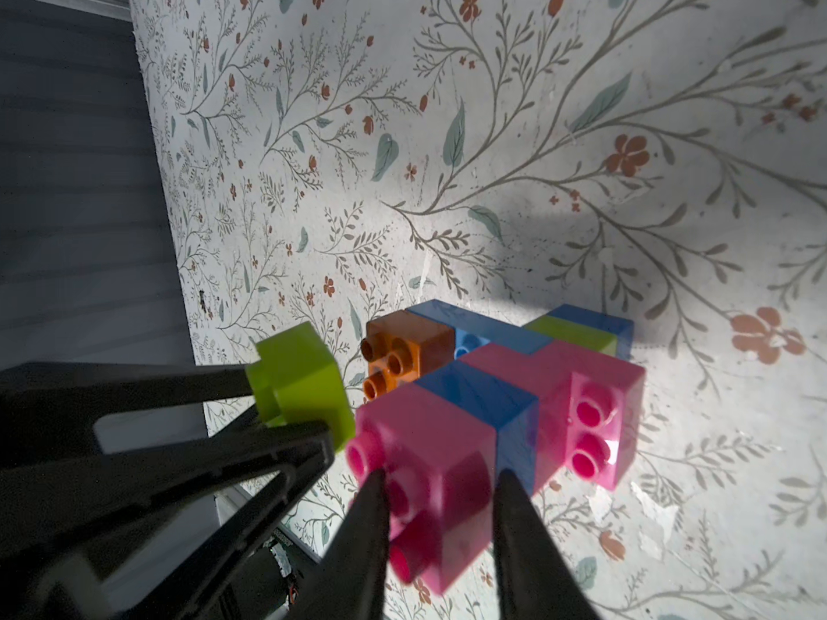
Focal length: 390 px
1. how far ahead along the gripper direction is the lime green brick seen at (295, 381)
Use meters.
0.025
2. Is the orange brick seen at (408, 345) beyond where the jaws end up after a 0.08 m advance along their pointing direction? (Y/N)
N
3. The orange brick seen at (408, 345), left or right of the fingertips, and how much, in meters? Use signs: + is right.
-0.016
